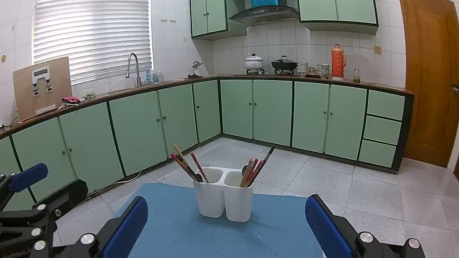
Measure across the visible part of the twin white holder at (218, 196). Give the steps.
Real size ≈ 14.2 cm
Edges: (195, 191), (252, 196)
Size in pixels = √((252 - 195)² + (196 - 191)²) = 57 px
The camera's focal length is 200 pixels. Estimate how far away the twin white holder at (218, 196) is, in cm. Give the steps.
Distance = focal length × real size / size in pixels = 200 × 14.2 / 57 = 49.8 cm
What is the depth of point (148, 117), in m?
1.644
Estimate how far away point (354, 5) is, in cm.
117.5
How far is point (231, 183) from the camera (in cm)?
48.9
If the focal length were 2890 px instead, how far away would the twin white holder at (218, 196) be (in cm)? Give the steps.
Distance = focal length × real size / size in pixels = 2890 × 14.2 / 57 = 720.0 cm
